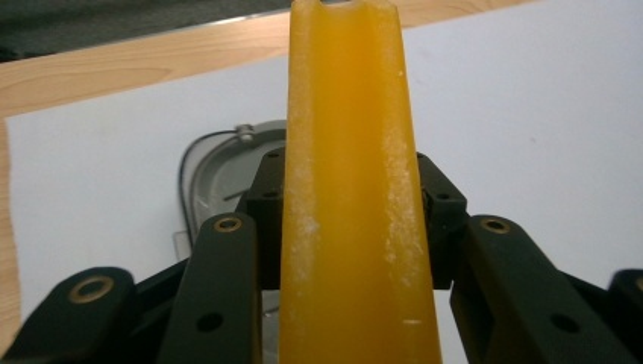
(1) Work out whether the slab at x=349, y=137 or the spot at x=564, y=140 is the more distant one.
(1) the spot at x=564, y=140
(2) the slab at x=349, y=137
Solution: 1
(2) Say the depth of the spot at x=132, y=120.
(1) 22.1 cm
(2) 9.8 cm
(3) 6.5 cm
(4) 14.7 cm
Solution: 1
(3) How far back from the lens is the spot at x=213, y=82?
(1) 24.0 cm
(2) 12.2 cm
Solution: 1
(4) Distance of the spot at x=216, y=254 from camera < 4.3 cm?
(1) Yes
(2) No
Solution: 2
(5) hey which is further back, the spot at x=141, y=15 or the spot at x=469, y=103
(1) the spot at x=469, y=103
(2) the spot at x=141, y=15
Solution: 2
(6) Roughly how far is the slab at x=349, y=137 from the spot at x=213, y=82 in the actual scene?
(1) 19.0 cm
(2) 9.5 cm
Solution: 1
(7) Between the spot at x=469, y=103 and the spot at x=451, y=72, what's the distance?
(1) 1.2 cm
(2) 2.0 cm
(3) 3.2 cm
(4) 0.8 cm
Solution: 3
